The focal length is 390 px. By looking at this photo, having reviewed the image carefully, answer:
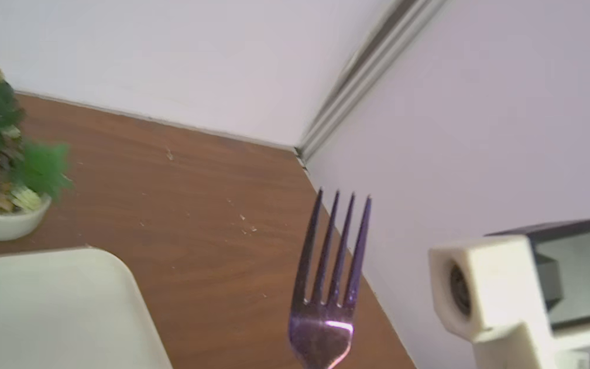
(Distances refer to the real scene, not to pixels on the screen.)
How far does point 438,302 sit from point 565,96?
0.564 meters

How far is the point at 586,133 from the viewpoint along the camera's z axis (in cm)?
57.8

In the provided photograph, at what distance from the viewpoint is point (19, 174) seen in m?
0.312

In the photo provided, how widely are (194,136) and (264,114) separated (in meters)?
0.135

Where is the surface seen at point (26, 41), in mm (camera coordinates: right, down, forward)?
(-291, -141, 427)

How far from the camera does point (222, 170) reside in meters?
0.642

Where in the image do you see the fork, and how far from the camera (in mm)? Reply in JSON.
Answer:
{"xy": [324, 328], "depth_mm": 144}

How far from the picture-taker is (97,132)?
1.649 ft

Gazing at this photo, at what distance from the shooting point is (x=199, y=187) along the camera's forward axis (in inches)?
22.90

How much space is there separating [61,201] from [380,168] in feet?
1.724

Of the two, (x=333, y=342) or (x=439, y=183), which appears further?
(x=439, y=183)

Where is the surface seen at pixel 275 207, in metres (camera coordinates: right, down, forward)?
(-0.035, 0.042, 0.677)

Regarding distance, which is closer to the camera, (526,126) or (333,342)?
(333,342)

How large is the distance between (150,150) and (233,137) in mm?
195

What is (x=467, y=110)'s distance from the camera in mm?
668

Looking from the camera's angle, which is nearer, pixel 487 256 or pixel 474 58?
pixel 487 256

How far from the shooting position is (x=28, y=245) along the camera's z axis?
0.339 metres

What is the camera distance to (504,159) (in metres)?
0.628
